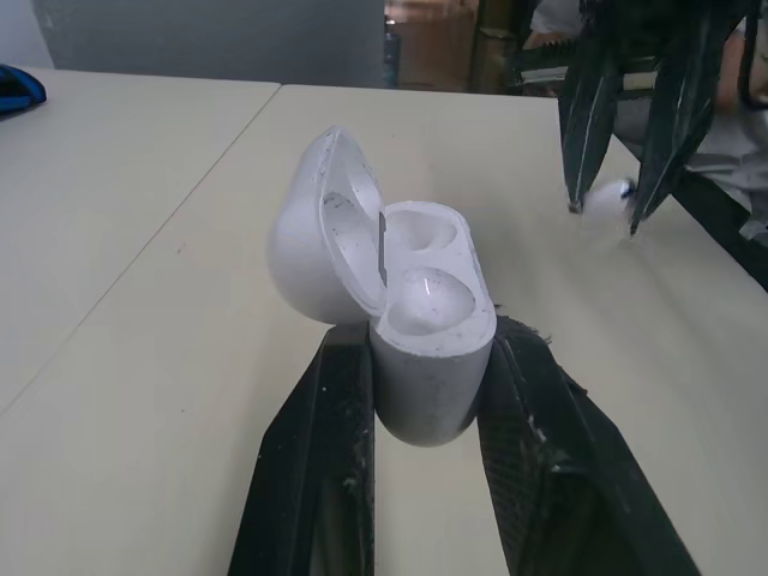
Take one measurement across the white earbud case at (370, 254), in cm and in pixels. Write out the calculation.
Actual size ≈ 5.2 cm
Endpoints: (299, 164), (478, 390)
Size in the image = √((478 − 299)² + (390 − 164)²) = 288 px
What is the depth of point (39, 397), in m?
0.215
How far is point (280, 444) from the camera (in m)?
0.062
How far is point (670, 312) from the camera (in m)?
0.284
